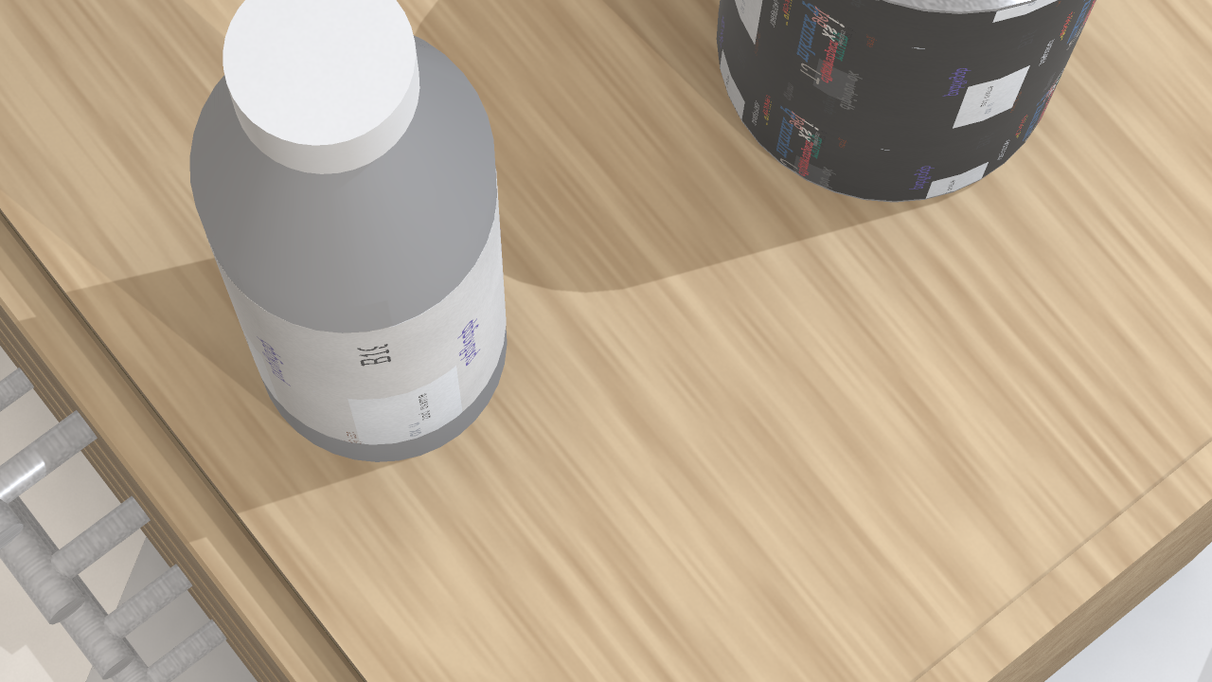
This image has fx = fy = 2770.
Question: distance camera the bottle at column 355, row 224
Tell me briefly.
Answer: Around 45.4 centimetres.

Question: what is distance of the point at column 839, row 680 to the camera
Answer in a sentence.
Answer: It's roughly 56.3 centimetres from the lens.

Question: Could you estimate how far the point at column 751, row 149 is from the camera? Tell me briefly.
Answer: Maybe 59.6 centimetres.

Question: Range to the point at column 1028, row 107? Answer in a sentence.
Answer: The depth is 55.9 centimetres.

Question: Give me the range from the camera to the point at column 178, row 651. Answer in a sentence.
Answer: The depth is 86.0 centimetres.

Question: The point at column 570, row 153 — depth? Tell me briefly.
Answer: 59.5 centimetres, roughly.

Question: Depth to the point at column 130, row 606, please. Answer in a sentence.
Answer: The camera is 77.9 centimetres from the point at column 130, row 606.

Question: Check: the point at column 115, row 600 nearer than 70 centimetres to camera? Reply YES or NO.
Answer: NO

